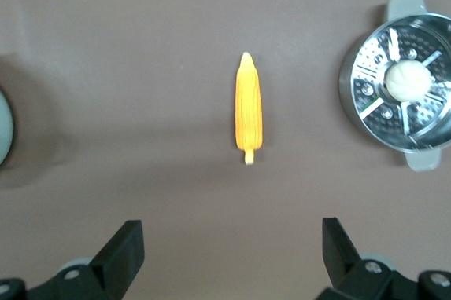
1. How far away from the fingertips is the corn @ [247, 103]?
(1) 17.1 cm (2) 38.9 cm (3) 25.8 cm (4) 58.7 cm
2
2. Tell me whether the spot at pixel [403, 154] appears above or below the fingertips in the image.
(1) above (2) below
1
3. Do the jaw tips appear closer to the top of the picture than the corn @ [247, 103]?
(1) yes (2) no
2
